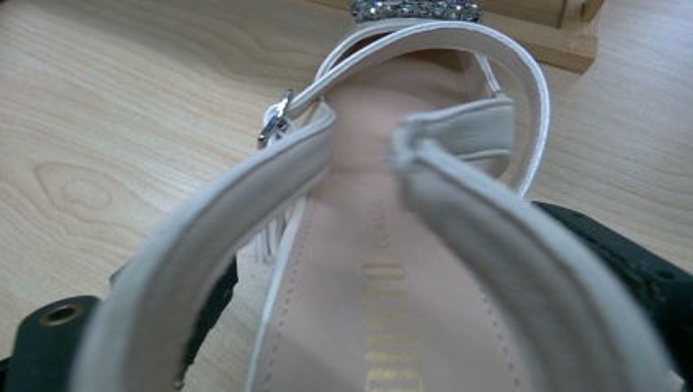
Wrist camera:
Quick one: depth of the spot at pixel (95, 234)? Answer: approx. 14.3 cm
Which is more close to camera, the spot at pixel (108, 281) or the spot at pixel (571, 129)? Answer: the spot at pixel (108, 281)
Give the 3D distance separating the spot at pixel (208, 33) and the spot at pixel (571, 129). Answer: approx. 20.9 cm
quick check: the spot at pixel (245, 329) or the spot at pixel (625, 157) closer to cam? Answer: the spot at pixel (245, 329)
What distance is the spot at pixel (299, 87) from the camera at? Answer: approx. 18.9 cm
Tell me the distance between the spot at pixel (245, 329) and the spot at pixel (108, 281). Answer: approx. 5.7 cm
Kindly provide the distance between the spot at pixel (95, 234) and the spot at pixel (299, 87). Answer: approx. 11.6 cm
